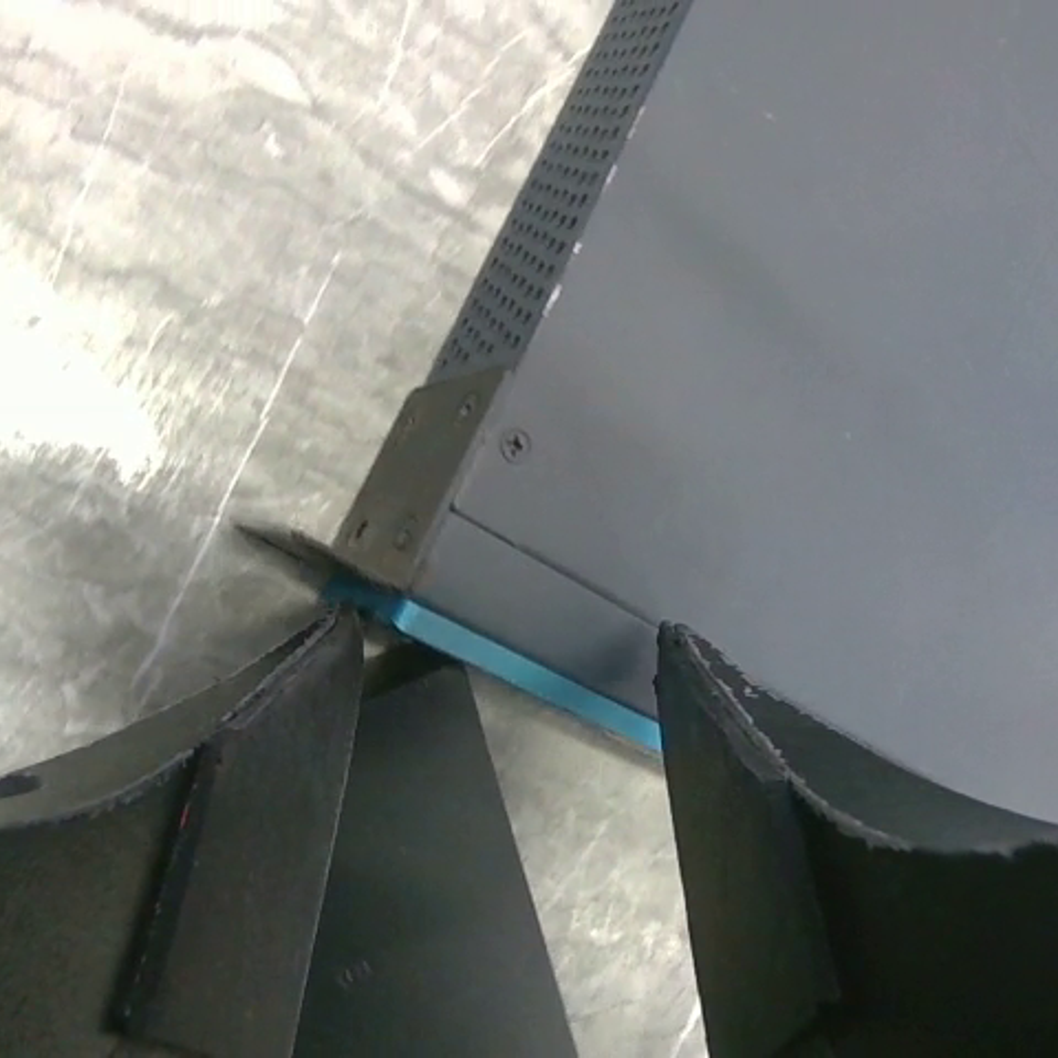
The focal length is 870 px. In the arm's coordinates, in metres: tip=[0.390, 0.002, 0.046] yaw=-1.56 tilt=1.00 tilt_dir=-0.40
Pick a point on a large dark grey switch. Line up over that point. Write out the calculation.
Large dark grey switch: pixel (900, 331)
Going straight down, the gripper lands at: (509, 637)
Offset right in the image ≈ 0.094 m
Offset up in the image ≈ 0.064 m
Image right, in the arm's axes = (cos(yaw), sin(yaw)) = (cos(-1.56), sin(-1.56)) = (0.011, -1.000)
Image up, in the arm's axes = (-sin(yaw), cos(yaw)) = (1.000, 0.011)
Move = offset right × image right + offset up × image up = 0.094 × (0.011, -1.000) + 0.064 × (1.000, 0.011) = (0.065, -0.093) m
Goal = tip + move = (0.390, 0.002) + (0.065, -0.093) = (0.455, -0.091) m
Length of the move = √(0.065² + (-0.093)²) = 0.113 m
Lined up before the move (within 0.02 m)? 0.113 ≥ 0.02, so no
